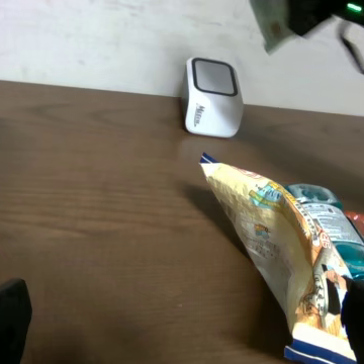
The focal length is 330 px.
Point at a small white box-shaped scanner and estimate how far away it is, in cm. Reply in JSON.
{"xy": [211, 96], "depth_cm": 49.6}
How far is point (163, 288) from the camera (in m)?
0.282
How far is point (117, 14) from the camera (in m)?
0.517
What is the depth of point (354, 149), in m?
0.606
